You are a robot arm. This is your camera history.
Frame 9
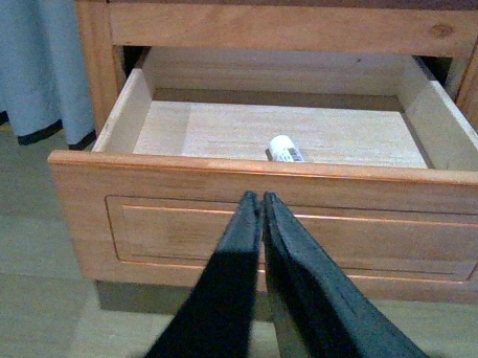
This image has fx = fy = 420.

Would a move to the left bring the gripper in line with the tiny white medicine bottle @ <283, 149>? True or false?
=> false
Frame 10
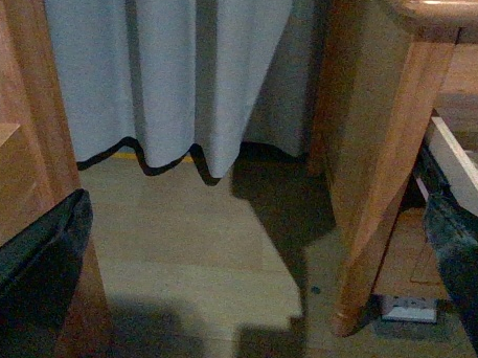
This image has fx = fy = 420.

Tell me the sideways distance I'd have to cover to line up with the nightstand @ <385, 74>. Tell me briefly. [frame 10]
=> Approximately 15.9 cm to the right.
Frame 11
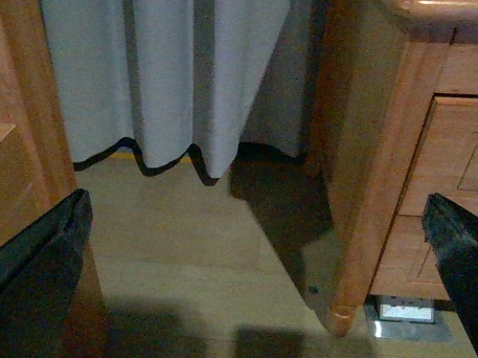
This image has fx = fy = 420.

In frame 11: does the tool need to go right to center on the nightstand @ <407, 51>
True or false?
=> true
